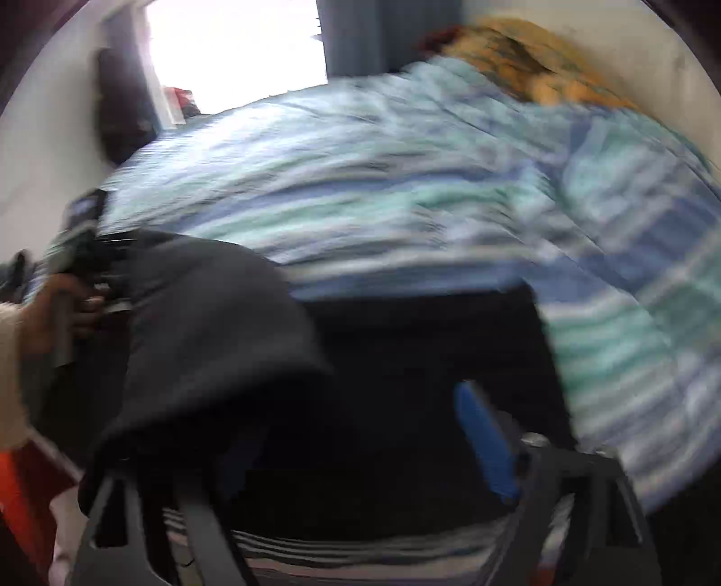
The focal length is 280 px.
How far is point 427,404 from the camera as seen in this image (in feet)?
0.472

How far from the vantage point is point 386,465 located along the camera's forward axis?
0.127 metres

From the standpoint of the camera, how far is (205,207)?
14.58 inches

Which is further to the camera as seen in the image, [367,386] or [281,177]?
[281,177]

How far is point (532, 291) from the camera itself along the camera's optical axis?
17.5 cm

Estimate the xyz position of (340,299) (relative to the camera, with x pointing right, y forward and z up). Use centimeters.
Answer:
(-1.7, 19.4, 0.7)

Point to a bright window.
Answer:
[235, 45]

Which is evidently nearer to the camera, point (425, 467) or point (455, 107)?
point (425, 467)

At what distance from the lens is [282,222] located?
295 mm

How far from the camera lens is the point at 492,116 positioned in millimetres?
421

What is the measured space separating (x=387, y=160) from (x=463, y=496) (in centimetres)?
41.4

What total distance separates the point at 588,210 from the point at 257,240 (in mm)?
370

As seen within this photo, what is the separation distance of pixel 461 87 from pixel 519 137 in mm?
361

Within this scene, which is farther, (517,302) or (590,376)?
(517,302)

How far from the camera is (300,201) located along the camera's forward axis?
0.324m

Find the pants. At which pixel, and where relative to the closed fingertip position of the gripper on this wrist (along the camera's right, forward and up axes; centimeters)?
(406, 352), offset (2.4, 3.5, 1.1)

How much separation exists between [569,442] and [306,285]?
211mm

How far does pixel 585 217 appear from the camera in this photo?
0.723ft

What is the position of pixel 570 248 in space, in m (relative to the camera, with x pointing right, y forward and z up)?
(0.188, 0.198, 0.056)
